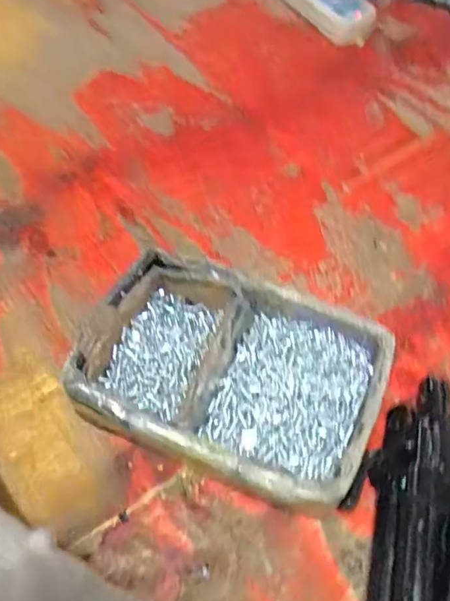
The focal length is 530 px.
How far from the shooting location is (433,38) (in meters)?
0.854

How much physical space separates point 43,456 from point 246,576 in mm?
202

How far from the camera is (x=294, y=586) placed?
393 millimetres

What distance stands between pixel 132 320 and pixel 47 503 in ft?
0.587

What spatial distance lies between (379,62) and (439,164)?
25.2 cm

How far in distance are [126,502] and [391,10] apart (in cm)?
82.0

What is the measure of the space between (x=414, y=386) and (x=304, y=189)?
27.8cm

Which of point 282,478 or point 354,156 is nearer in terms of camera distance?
point 282,478

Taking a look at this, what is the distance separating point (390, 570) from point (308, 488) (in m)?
0.094

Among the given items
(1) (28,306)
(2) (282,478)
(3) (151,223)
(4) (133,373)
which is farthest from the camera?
(3) (151,223)

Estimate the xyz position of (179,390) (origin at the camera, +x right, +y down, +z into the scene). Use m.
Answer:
(-0.040, 0.083, 0.465)

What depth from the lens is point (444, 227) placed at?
2.050 feet

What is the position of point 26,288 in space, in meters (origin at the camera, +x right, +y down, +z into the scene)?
(-0.202, -0.007, 0.549)

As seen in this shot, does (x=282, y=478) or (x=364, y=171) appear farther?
(x=364, y=171)

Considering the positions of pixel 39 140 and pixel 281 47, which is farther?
pixel 281 47

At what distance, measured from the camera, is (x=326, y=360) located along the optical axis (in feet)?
1.560

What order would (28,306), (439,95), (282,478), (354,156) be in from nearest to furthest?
(282,478)
(28,306)
(354,156)
(439,95)

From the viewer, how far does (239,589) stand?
1.283 feet

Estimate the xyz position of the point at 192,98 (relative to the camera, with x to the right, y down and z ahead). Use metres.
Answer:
(-0.041, -0.257, 0.744)

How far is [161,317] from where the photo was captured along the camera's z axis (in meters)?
0.516

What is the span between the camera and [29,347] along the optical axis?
50.7 centimetres

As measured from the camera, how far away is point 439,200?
2.129 ft

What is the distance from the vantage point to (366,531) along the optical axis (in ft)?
1.378
